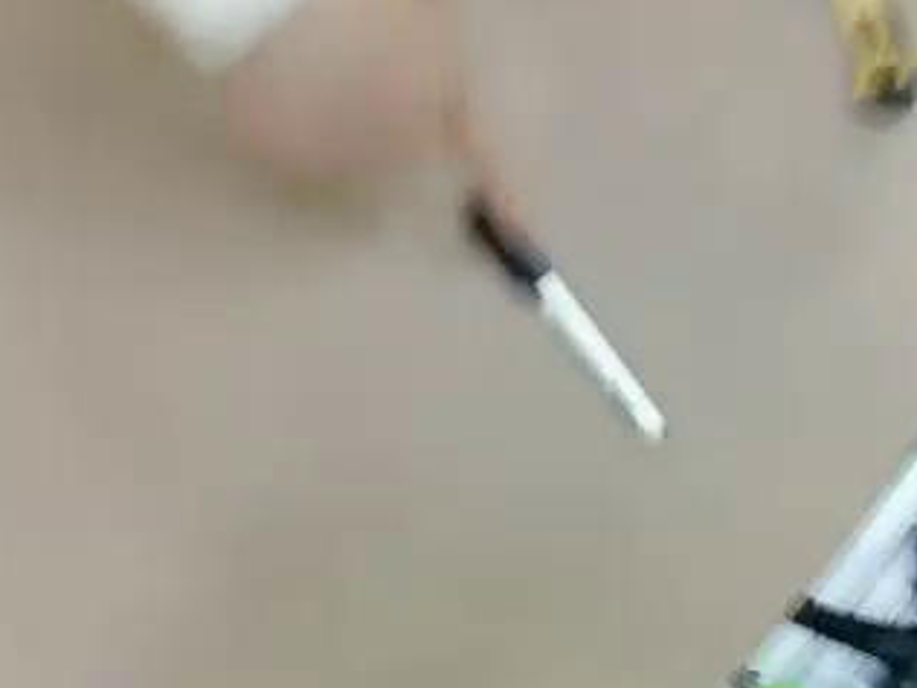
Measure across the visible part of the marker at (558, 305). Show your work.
True size: about 13.6 cm
Edges: (471, 203), (664, 430)
Size in pixels = sqrt((664 - 471)^2 + (430 - 203)^2) = 298 px
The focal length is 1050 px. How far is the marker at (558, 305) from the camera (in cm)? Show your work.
Distance from the camera = focal length * true size / size in pixels = 1050 * 13.6 / 298 = 47.9 cm
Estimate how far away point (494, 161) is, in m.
0.470
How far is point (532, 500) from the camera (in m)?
0.472
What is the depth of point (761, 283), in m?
0.473
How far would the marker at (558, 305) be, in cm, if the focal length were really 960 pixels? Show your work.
Distance from the camera = focal length * true size / size in pixels = 960 * 13.6 / 298 = 43.8 cm
